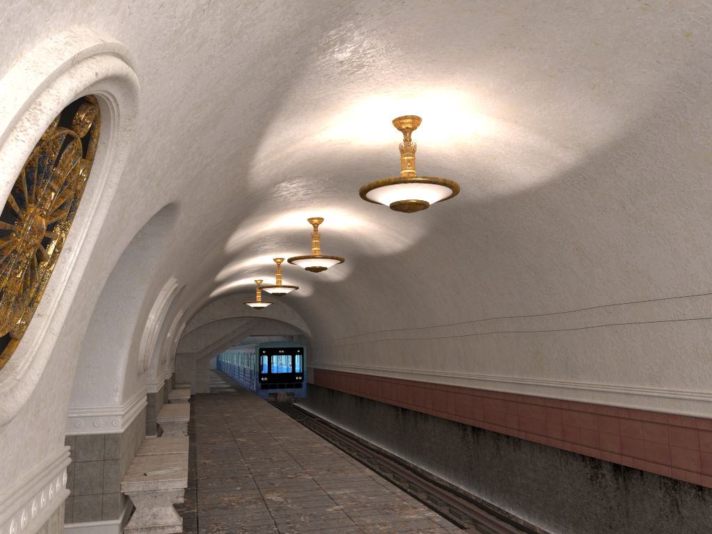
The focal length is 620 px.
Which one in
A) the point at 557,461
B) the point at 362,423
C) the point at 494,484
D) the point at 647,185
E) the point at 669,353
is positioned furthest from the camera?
the point at 362,423

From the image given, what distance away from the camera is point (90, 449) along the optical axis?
225 inches

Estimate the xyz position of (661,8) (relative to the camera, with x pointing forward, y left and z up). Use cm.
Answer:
(405, -201, 170)

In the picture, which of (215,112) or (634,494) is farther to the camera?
(634,494)

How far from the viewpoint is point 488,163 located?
7035 mm

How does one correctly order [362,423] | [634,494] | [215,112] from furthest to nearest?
[362,423] > [634,494] > [215,112]

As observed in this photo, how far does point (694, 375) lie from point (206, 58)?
18.8 feet

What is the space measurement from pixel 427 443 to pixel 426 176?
30.4 ft

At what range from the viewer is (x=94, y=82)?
5.20 feet

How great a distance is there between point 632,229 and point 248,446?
7.75 m

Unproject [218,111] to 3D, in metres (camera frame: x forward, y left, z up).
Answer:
(3.70, 0.82, 0.93)

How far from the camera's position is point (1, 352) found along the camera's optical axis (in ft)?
6.81

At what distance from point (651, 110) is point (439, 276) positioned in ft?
20.8

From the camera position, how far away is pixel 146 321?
22.7 ft

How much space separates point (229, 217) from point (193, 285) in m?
4.55

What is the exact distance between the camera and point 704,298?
5.97m

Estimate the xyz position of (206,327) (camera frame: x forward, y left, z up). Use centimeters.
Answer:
(2497, 604, -246)

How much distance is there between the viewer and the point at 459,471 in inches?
470

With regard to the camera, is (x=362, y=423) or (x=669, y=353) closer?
(x=669, y=353)

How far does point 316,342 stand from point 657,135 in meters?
19.8

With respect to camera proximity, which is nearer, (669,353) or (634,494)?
(669,353)

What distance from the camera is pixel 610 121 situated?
5.41 metres

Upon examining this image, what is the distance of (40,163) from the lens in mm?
1735
